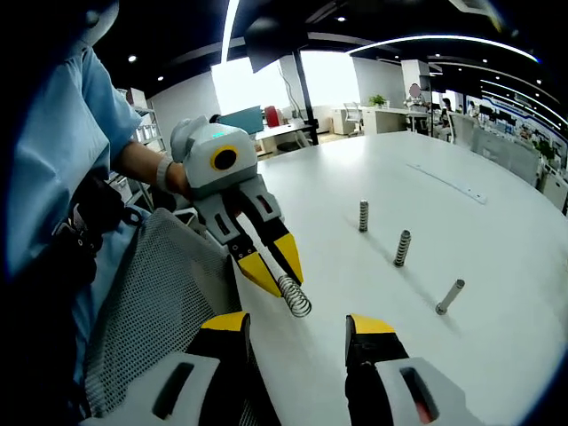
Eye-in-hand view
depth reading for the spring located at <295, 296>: 141 millimetres
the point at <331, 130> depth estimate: 4295 millimetres
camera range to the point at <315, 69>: 3308 millimetres
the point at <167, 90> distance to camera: 2877 millimetres
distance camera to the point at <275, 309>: 225 millimetres
